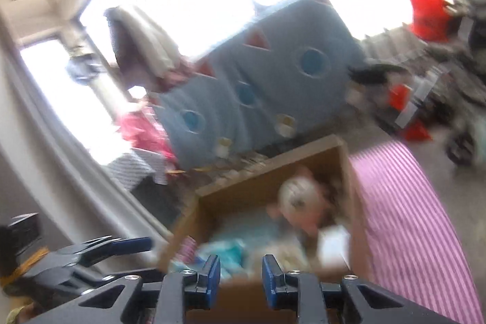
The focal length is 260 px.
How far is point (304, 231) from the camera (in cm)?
45.6
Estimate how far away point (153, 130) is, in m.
2.274
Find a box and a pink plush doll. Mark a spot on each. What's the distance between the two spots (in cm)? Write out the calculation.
Box: pixel (240, 307), depth ≈ 34.3 cm
Pink plush doll: pixel (303, 203), depth ≈ 44.9 cm
Difference across the image ≈ 18.4 cm
Depth difference = 44.9 − 34.3 = 10.6 cm
Straight-line distance = √(difference across the image² + depth difference²) = √(18.4² + 10.6²) = 21.2 cm
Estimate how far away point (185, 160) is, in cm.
233.1
